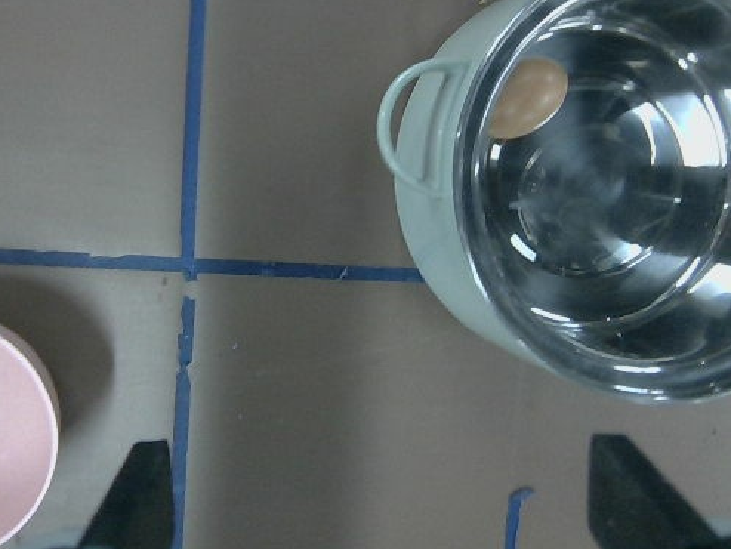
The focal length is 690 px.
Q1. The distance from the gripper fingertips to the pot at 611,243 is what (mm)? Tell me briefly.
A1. The distance separating the pot at 611,243 from the fingertips is 337 millimeters.

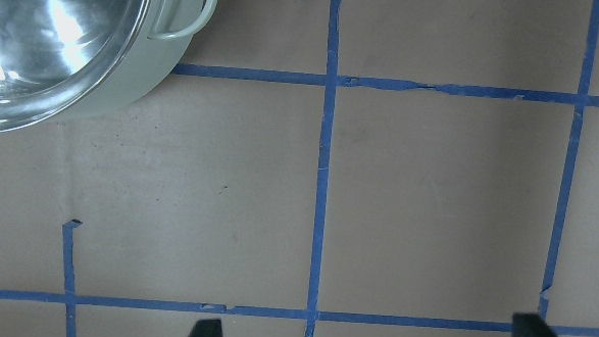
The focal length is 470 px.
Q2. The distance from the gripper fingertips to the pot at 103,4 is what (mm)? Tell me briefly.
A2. The distance separating the pot at 103,4 from the fingertips is 343 millimeters.

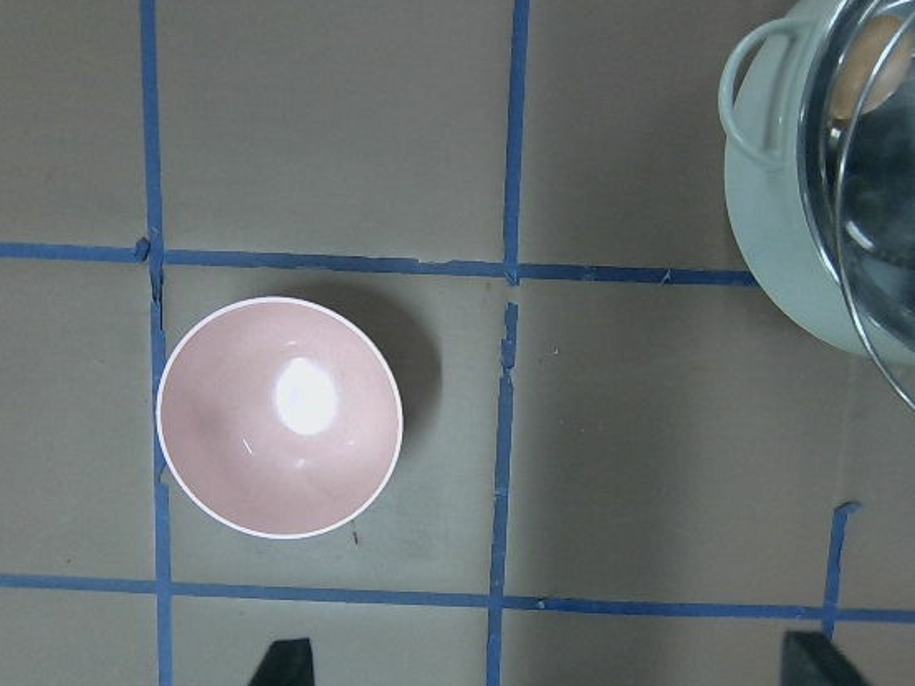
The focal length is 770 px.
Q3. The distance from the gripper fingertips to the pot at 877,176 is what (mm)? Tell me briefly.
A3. The distance separating the pot at 877,176 from the fingertips is 415 millimeters.

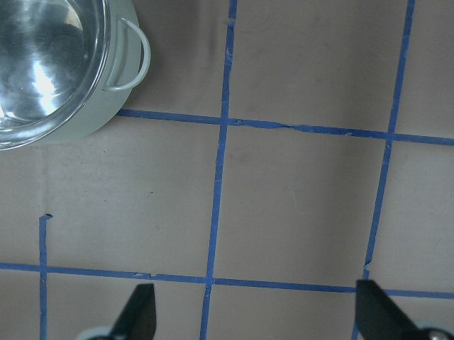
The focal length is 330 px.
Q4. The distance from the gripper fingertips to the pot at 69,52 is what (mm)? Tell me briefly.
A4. The distance separating the pot at 69,52 from the fingertips is 365 millimeters.

